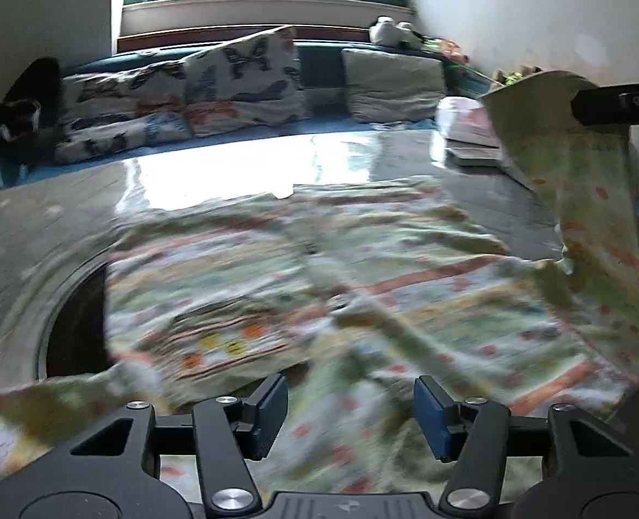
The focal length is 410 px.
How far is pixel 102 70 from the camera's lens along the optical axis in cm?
155.5

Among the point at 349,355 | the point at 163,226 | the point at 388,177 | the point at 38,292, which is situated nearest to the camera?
the point at 349,355

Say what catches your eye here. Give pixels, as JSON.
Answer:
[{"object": "hanging strip", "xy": [593, 187]}]

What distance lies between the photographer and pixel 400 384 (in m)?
0.203

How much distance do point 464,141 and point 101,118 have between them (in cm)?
154.8

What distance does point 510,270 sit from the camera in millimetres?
305

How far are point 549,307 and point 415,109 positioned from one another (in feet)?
6.110

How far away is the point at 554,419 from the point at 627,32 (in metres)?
2.105

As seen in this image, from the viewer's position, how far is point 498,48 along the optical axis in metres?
2.035

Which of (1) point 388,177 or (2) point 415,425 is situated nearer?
(2) point 415,425

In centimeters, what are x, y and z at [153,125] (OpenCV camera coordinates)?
(-69.9, -56.4, 153.0)

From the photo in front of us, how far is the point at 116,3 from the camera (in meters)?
1.659

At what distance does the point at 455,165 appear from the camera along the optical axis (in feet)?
1.743

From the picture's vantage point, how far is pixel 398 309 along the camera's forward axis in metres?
0.271

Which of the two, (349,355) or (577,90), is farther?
(349,355)

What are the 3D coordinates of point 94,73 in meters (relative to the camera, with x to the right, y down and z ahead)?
(-1.058, -0.875, 1.527)

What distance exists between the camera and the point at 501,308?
27.2 centimetres

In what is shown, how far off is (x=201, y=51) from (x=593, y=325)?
6.126ft
